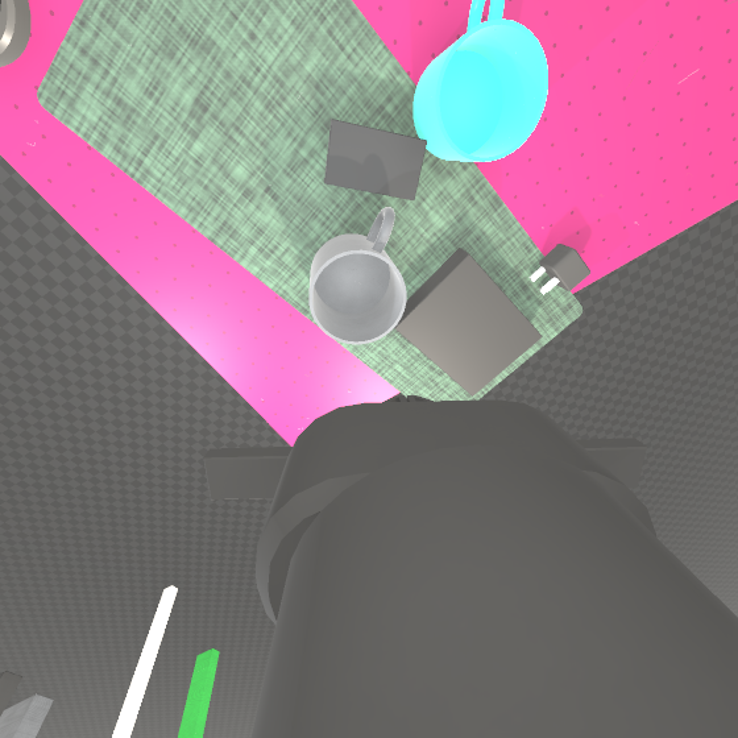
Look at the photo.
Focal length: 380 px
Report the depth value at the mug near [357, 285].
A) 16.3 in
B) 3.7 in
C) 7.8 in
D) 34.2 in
A
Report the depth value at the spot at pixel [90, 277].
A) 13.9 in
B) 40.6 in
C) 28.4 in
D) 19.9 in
B
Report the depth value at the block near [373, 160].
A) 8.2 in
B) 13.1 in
B
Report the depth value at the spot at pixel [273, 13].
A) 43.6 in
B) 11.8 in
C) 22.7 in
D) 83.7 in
B
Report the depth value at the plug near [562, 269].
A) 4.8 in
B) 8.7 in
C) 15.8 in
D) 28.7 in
C
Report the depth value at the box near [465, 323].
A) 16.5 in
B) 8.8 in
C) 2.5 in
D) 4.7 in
A
